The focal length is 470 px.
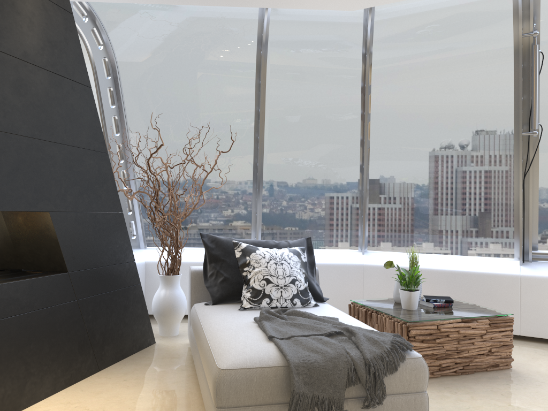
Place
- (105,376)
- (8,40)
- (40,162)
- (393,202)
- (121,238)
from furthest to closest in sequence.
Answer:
(393,202) > (121,238) > (105,376) > (40,162) > (8,40)

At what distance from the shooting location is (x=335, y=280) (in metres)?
5.24

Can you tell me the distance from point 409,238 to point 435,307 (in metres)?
1.68

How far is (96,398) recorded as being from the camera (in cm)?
296

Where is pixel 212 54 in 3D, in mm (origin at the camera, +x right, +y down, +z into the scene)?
(-658, -1609, 5049)

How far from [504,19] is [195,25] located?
297 centimetres

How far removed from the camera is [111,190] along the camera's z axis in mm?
3562

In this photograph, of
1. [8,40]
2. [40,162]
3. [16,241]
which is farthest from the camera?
[16,241]

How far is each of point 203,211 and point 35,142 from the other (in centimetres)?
283

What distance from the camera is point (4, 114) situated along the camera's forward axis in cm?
262

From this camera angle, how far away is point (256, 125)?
5.29 m

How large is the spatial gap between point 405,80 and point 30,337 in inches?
165

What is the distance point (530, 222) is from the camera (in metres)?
4.62

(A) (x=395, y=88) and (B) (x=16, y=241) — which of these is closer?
(B) (x=16, y=241)

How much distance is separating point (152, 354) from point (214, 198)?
2.10m

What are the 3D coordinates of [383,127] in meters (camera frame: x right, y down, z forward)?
(1.22, -0.87, 5.29)

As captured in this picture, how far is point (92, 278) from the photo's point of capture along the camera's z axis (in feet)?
11.0

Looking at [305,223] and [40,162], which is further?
[305,223]

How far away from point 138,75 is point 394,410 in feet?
13.7

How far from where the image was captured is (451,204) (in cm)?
516

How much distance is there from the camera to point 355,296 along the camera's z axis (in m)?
5.24

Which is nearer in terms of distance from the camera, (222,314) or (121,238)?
(222,314)

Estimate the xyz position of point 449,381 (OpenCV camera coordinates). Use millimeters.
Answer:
(1245, 1249, 3372)
